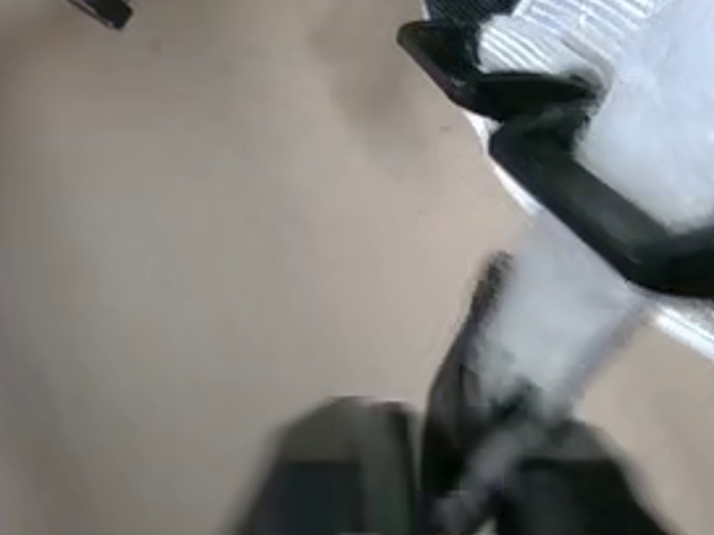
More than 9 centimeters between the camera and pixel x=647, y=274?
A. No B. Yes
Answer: A
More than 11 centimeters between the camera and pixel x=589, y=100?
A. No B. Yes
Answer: A
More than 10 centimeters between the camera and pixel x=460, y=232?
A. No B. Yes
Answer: B
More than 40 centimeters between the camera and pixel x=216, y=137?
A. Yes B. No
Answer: B
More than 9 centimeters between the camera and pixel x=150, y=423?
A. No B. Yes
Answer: B
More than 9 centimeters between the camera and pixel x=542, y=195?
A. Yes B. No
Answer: B
